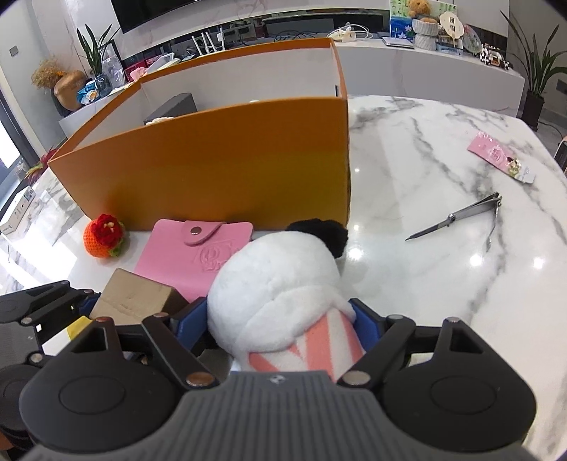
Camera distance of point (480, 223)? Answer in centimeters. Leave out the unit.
19.7
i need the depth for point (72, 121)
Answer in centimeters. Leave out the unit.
160.0
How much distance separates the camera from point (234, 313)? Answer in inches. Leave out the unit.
4.4
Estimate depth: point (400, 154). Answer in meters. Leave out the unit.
0.272
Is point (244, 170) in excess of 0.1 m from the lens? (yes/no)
Yes
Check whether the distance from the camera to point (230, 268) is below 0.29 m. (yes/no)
Yes
